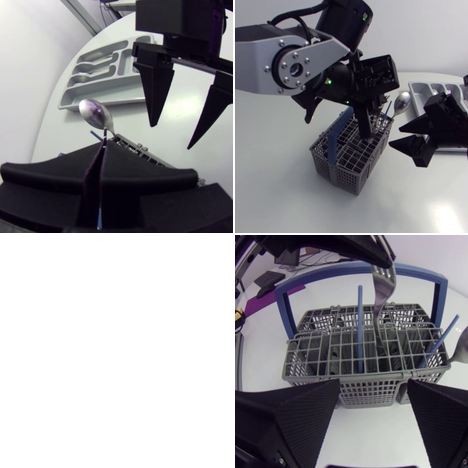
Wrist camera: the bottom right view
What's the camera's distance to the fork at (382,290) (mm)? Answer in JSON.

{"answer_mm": 101}

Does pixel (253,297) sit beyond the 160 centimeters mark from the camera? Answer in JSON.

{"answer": false}

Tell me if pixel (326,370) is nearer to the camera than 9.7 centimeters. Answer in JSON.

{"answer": false}

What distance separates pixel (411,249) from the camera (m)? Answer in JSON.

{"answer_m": 0.612}

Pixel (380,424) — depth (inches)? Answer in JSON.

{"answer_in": 9.1}

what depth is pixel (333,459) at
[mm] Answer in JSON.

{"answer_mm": 200}

